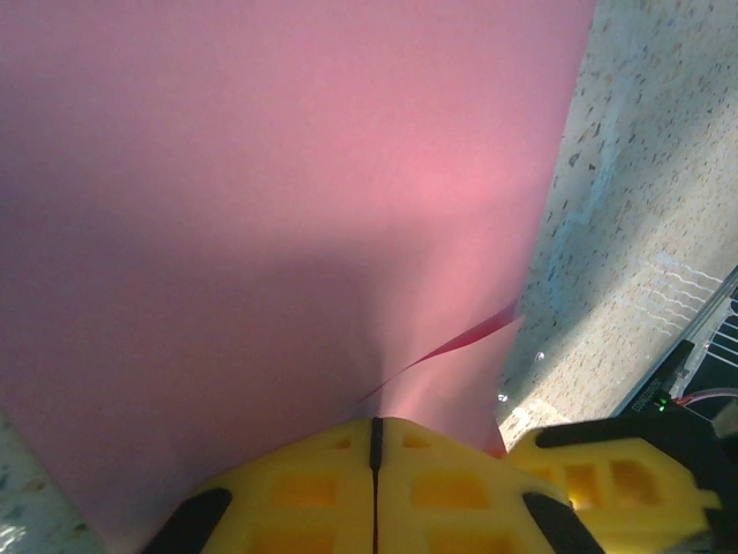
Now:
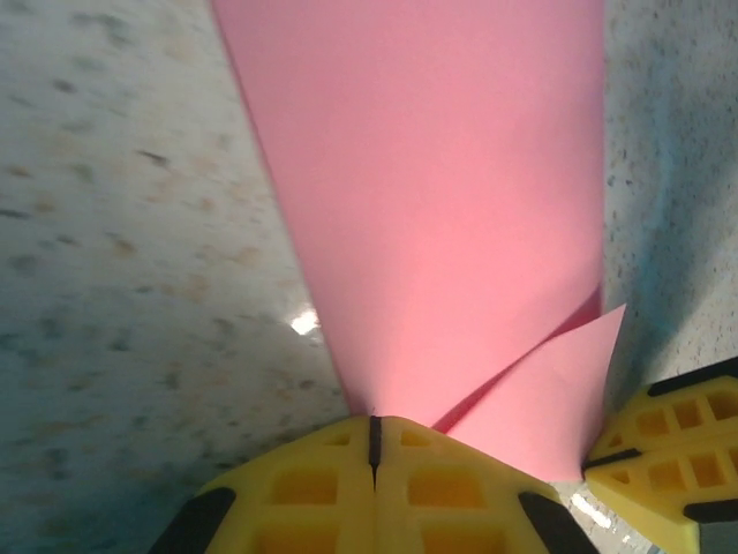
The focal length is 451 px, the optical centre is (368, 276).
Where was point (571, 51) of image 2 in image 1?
out of view
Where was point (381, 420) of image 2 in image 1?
on the gripper
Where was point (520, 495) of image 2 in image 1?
on the gripper
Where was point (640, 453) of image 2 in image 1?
hidden
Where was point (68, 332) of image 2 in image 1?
out of view
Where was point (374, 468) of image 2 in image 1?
on the gripper
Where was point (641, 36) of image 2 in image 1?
out of view
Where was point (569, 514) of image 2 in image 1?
on the gripper
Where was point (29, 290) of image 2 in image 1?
out of view
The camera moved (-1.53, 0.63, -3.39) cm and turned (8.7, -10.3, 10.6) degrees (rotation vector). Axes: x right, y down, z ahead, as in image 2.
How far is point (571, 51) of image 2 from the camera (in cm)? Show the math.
Match in image 1: out of view, so can't triangulate
Depth ~ 11.1 cm
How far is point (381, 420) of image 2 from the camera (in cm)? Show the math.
Match in image 1: it moves with the camera, so can't triangulate
Depth ~ 8.6 cm
